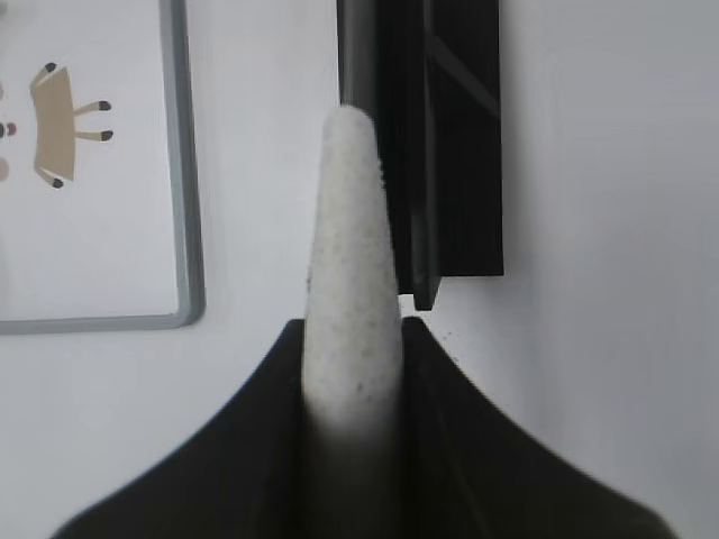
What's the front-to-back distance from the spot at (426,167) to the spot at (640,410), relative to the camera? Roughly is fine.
Estimated 11 cm.
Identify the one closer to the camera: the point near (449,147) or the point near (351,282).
The point near (351,282) is closest.
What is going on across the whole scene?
A blurry, pale, elongated object rises from the bottom centre between dark gripper fingers. Behind it is a plain whitish surface with a black, straight-edged object near the top. On the left is a white panel with a grey rounded border and a tan cartoon-like shape with dark tips.
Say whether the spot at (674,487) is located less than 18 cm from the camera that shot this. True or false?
false
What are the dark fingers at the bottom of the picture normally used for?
They are used for gripping and holding objects.
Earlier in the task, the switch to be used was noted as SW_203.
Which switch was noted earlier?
SW_203
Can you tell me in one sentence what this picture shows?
A long, pale, rounded object stands out between dark gripper fingers, with a white surface, a black object and a grey-edged panel behind it.
